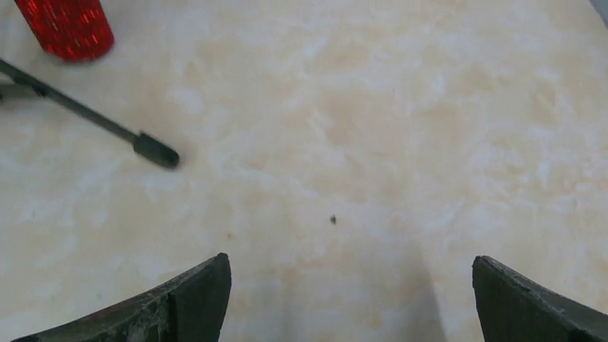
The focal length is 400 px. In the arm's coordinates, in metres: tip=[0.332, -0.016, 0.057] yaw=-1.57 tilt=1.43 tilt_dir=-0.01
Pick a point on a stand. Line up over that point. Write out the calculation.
Stand: pixel (27, 87)
Spot straight below the gripper: (348, 303)
Error right in the image: about -0.153 m
Error up in the image: about 0.085 m
Image right, in the arm's axes = (cos(yaw), sin(yaw)) = (cos(-1.57), sin(-1.57)) = (0.001, -1.000)
Image up, in the arm's axes = (-sin(yaw), cos(yaw)) = (1.000, 0.001)
Move = error right * image right + error up * image up = -0.153 * (0.001, -1.000) + 0.085 * (1.000, 0.001) = (0.085, 0.153) m
New position = tip + move = (0.332, -0.016) + (0.085, 0.153) = (0.417, 0.137) m
Distance to move = sqrt(0.085^2 + 0.153^2) = 0.175 m
Lined up before the move (within 0.02 m)? 0.175 >= 0.02, so no
